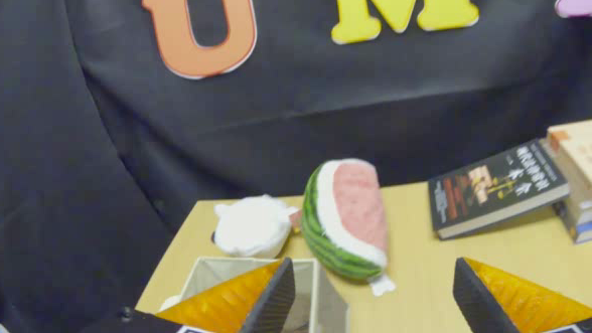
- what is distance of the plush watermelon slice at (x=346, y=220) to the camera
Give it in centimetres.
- Roughly 52.3 cm.
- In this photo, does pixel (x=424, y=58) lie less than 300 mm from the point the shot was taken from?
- No.
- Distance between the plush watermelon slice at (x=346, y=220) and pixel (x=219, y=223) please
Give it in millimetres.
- Roughly 263 mm.
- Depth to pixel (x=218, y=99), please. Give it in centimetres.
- Roughly 83.2 cm.
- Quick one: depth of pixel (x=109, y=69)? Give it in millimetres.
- Roughly 844 mm.
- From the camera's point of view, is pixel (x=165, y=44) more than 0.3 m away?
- Yes.
